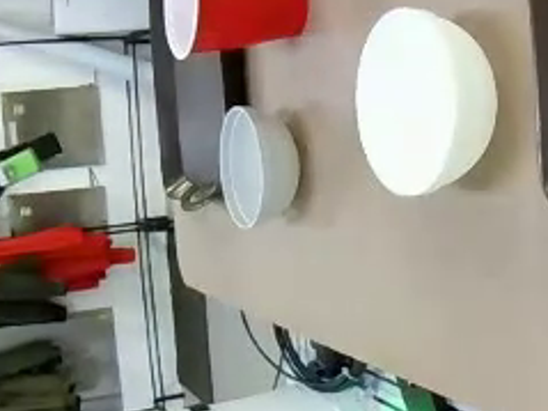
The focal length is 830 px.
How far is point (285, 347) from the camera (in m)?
1.100
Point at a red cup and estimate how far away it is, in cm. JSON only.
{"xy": [225, 1], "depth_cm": 64.2}
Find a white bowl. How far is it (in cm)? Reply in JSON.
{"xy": [425, 81], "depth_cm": 46.3}
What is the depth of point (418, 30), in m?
0.462
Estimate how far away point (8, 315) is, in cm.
422.8
